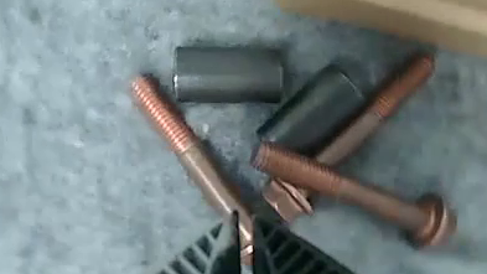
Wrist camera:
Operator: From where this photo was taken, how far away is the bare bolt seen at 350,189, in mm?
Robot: roughly 178 mm
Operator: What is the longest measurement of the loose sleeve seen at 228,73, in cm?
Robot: roughly 3.5 cm
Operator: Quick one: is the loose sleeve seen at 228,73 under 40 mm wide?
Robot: yep
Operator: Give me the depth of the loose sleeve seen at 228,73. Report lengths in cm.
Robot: roughly 17.5 cm
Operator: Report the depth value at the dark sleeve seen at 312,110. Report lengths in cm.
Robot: roughly 17.9 cm
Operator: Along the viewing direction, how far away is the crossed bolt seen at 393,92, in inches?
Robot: roughly 7.3 in
